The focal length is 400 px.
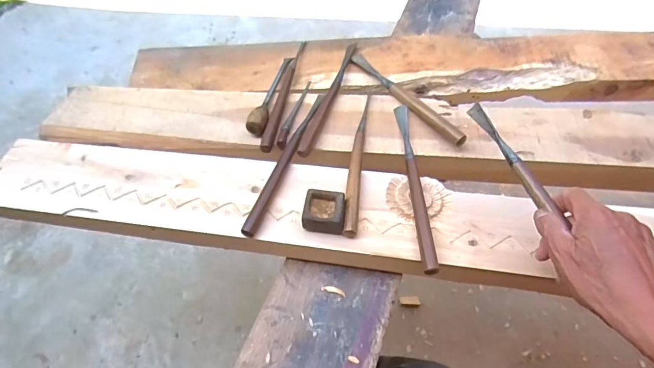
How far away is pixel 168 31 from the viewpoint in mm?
1695

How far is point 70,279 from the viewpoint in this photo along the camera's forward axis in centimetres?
108.3

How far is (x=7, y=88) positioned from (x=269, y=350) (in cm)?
161.4

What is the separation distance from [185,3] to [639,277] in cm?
214.7

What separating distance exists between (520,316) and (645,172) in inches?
22.30

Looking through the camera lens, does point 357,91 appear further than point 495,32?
No

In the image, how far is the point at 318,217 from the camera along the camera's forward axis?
1.574ft

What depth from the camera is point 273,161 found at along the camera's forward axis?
547 mm

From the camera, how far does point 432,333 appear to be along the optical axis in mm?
986

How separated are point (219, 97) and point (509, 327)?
2.864 feet

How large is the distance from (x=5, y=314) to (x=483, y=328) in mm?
1229

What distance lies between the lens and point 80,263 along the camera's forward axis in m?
1.110

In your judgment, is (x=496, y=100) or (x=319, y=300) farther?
(x=496, y=100)

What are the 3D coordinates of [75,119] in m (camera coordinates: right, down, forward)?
(-0.388, -0.100, 0.616)

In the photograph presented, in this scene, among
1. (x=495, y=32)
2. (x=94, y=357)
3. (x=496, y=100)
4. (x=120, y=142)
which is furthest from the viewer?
(x=495, y=32)

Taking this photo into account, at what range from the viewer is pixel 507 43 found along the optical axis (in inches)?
26.59

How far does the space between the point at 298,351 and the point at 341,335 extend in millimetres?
52

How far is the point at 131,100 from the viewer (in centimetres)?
63.0

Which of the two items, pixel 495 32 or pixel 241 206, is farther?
pixel 495 32

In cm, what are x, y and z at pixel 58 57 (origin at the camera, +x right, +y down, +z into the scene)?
(-106.7, -50.2, 158.7)

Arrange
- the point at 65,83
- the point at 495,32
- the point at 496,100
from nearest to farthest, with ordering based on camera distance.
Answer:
the point at 496,100 → the point at 65,83 → the point at 495,32

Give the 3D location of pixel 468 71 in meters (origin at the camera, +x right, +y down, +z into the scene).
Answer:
(0.230, -0.183, 0.649)

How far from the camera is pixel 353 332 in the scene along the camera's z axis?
472mm
